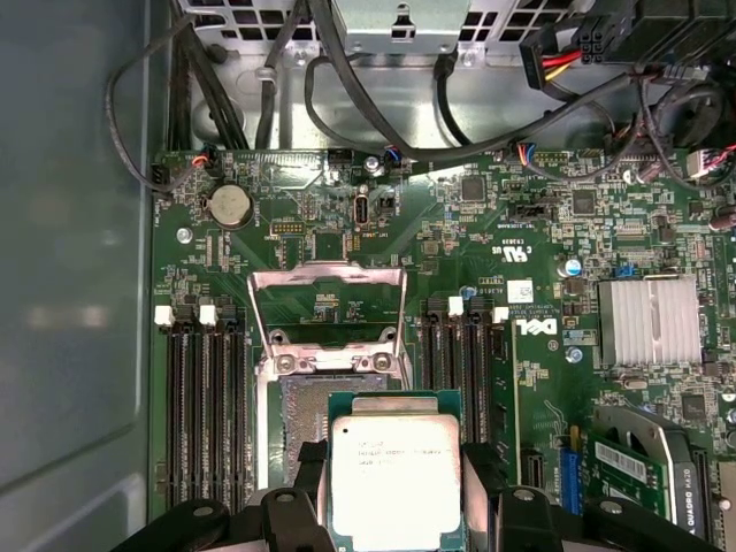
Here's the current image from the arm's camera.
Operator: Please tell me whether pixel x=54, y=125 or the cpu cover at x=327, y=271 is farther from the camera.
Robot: cpu cover at x=327, y=271
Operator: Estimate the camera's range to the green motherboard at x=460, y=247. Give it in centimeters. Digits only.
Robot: 23.2
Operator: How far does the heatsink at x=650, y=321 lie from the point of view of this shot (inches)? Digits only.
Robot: 8.6
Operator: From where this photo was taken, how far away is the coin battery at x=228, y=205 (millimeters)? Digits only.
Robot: 225
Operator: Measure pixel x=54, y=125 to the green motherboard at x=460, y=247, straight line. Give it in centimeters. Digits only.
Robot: 17.8
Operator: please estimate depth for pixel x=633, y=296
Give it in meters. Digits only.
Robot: 0.224
